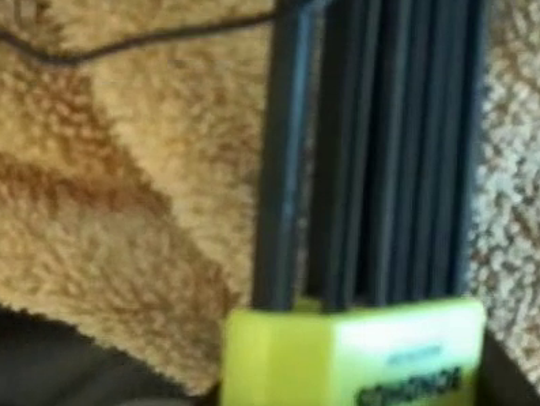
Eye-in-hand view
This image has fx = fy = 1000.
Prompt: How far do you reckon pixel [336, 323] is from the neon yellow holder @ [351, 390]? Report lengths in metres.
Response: 0.010 m

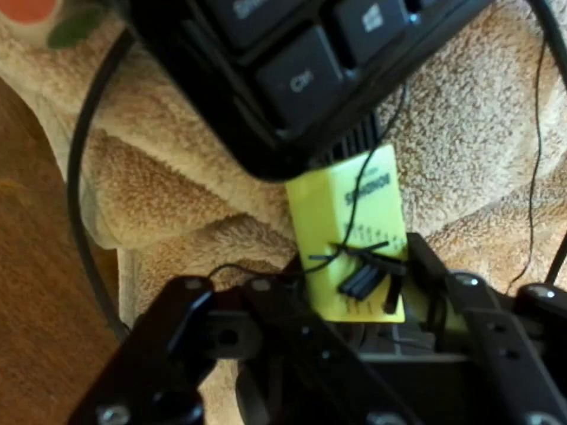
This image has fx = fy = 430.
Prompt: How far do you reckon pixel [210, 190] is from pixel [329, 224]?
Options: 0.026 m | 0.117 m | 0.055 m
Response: 0.055 m

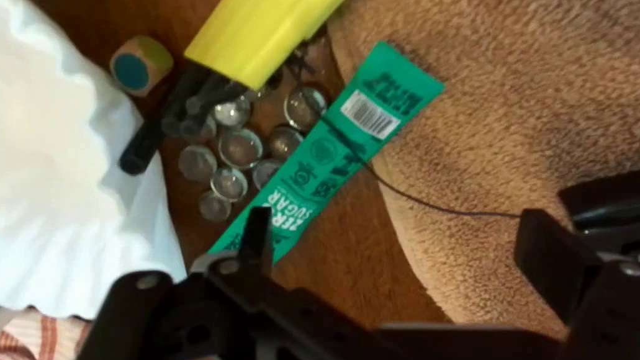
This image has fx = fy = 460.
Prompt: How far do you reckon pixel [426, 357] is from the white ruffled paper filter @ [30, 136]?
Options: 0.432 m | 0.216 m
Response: 0.216 m

